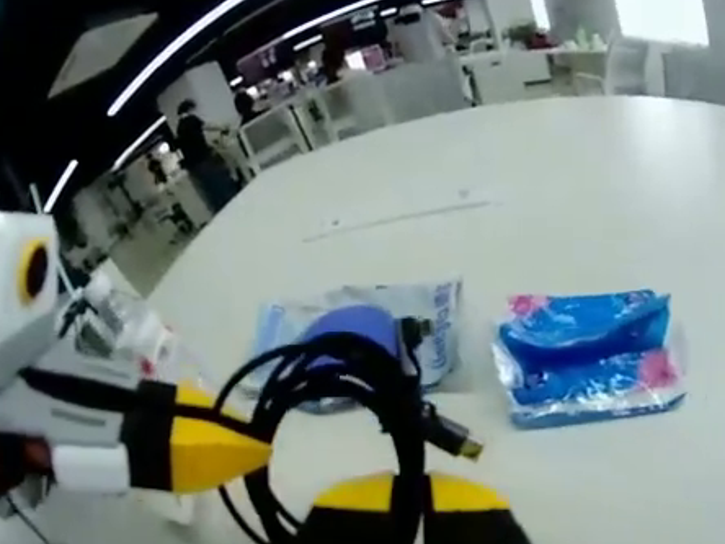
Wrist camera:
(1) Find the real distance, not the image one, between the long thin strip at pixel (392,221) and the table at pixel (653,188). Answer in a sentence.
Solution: As the crow flies, the long thin strip at pixel (392,221) to the table at pixel (653,188) is 370 mm.
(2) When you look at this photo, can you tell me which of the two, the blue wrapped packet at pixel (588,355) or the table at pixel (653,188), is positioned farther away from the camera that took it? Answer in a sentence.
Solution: Between the blue wrapped packet at pixel (588,355) and the table at pixel (653,188), the more distant from the lens is the table.
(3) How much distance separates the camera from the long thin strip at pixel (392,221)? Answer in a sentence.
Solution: Seen from the camera, the long thin strip at pixel (392,221) lies at a depth of 470 mm.
